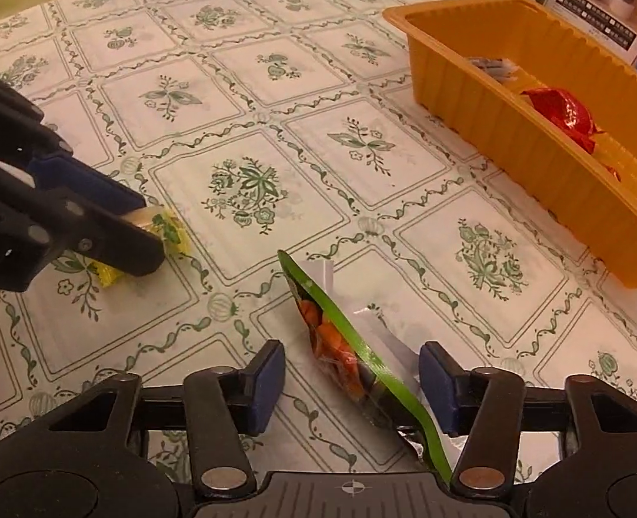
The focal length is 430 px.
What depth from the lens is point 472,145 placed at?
286mm

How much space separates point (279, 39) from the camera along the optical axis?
330 millimetres

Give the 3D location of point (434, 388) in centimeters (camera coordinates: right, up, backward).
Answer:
(3.0, -3.4, -11.0)

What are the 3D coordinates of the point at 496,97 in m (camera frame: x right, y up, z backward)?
(0.105, 0.096, -0.235)

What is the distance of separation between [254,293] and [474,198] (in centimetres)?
14.6

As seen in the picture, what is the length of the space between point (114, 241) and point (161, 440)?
72 mm

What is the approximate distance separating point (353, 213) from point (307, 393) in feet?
0.330

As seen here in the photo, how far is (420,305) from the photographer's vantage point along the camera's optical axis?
201 millimetres

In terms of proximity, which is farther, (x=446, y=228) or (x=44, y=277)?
(x=446, y=228)

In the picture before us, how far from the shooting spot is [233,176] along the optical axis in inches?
9.04

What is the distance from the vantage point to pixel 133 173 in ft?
0.715

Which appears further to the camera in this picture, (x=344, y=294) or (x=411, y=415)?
(x=344, y=294)

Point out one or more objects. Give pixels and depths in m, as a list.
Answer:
- green snack packet (354, 357): 0.132 m
- red wrapper (560, 107): 0.298 m

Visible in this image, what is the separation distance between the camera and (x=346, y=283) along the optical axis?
0.661 feet

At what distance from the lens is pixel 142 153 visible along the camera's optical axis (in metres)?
0.228

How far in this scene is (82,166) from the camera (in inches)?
6.23

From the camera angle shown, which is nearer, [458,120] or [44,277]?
[44,277]

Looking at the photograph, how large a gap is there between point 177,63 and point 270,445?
26.3 cm
